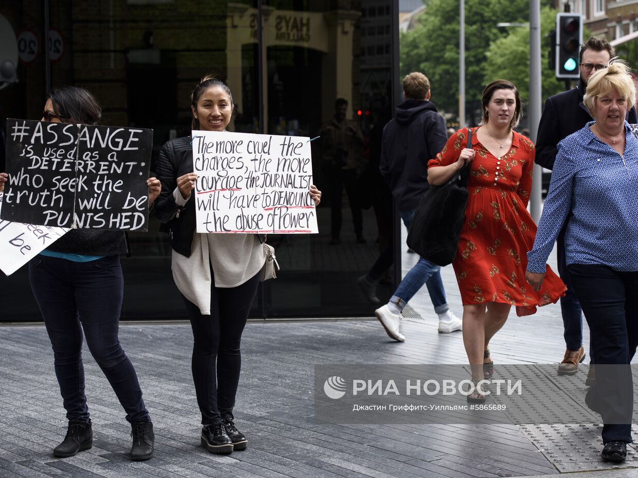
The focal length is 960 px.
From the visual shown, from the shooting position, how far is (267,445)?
471 centimetres

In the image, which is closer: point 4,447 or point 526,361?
point 4,447

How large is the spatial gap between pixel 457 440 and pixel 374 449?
0.44 metres

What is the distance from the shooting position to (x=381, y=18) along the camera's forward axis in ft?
27.5

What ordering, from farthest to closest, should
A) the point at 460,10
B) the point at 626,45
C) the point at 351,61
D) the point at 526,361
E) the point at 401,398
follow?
the point at 460,10, the point at 626,45, the point at 351,61, the point at 526,361, the point at 401,398

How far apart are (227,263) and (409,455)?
4.10 ft

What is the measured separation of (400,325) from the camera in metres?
8.11

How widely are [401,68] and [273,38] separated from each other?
64961mm

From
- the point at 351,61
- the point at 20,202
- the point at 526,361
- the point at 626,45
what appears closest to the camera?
the point at 20,202

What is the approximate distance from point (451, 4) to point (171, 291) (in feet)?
192

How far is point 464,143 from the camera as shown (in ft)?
17.7

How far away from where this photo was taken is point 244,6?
832 centimetres

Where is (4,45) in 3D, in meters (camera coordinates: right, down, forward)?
(-2.69, -1.66, 8.21)

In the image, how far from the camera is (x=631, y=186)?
4.50 metres

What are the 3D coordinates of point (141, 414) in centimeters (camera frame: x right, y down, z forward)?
(-84, 83, 454)

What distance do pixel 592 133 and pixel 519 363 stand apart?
7.85ft

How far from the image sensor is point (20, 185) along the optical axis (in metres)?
4.44

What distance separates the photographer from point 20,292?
835cm

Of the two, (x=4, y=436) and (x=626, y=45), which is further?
(x=626, y=45)

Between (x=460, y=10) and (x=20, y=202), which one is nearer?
(x=20, y=202)

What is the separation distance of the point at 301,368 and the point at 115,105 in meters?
3.22

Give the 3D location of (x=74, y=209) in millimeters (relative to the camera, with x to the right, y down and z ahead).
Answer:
(-1119, -134, 4385)

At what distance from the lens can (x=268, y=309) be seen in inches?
334
